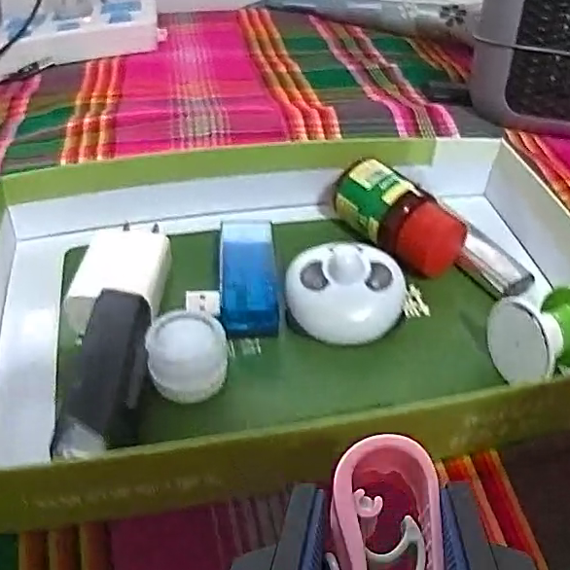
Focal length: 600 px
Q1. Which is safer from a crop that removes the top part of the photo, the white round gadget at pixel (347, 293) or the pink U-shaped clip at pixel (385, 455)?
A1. the pink U-shaped clip

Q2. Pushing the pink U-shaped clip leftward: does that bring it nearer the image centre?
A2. yes

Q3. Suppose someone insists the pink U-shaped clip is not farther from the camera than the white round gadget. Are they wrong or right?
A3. right

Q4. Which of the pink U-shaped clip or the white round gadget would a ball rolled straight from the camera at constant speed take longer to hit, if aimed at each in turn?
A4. the white round gadget

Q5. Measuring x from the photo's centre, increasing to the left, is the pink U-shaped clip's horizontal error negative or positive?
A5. negative

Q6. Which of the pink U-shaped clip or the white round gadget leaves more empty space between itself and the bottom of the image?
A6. the white round gadget

